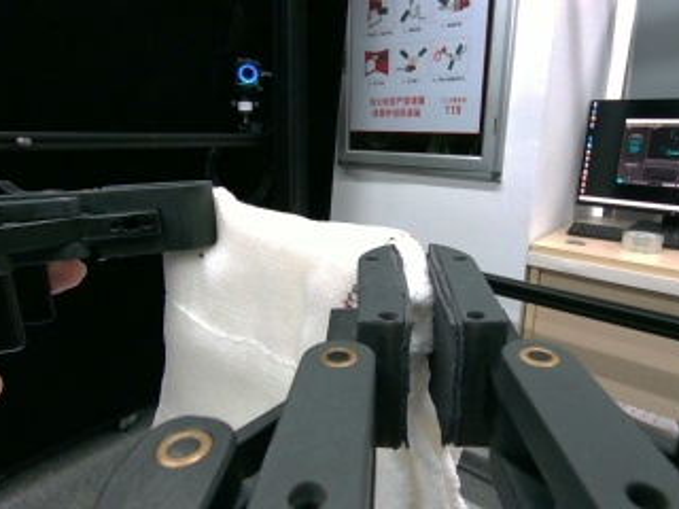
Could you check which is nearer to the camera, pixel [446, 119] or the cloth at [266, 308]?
That would be the cloth at [266, 308].
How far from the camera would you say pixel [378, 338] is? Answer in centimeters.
7.8 cm.
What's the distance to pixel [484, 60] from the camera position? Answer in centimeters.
Roughly 127.0 cm.
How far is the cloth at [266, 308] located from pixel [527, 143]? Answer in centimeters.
~125.1 cm
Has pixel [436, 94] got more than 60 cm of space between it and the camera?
yes
